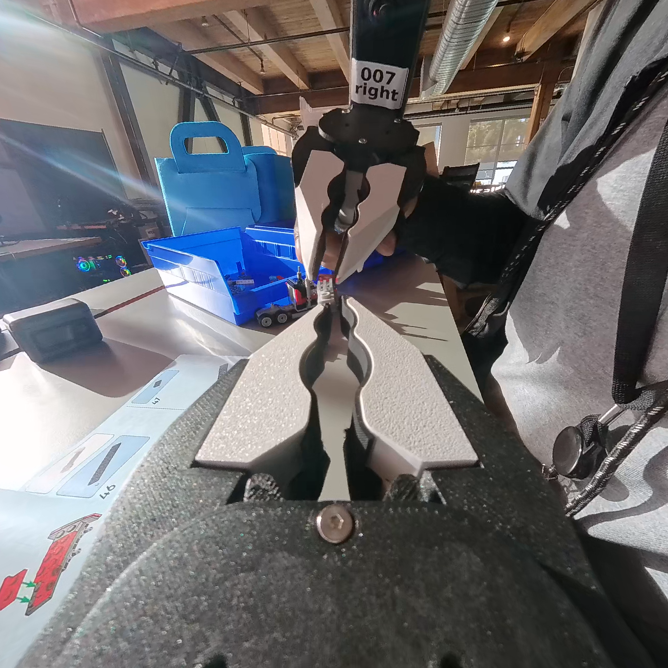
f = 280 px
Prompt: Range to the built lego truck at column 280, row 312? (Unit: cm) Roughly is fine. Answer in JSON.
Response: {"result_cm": 42}

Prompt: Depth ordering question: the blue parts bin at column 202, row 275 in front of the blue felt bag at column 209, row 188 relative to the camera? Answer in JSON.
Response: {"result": true}

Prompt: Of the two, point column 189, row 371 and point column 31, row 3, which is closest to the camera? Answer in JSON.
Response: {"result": "point column 189, row 371"}

